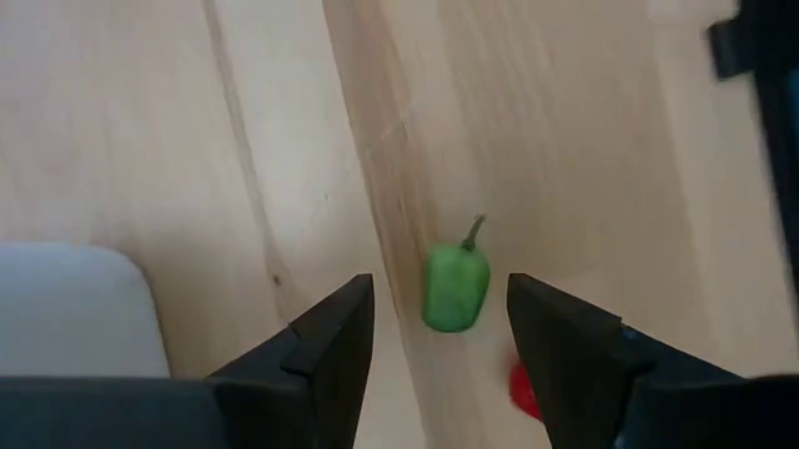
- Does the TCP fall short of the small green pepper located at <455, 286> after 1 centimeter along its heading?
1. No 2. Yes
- 2
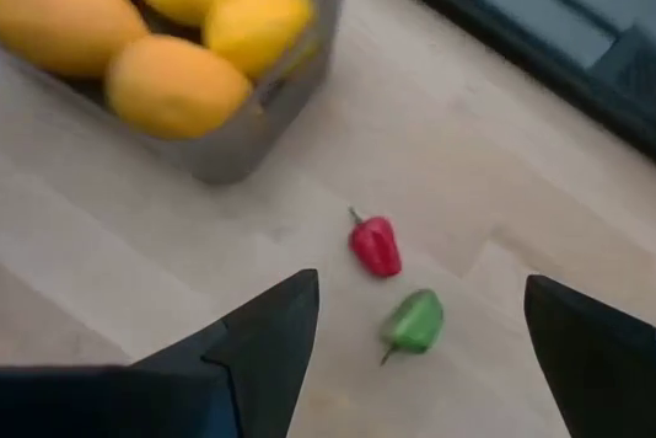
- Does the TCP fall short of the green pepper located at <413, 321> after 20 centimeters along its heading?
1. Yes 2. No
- 2
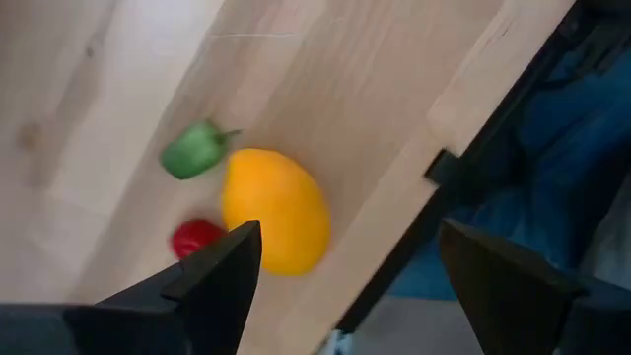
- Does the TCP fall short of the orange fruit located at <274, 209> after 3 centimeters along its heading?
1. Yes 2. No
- 1
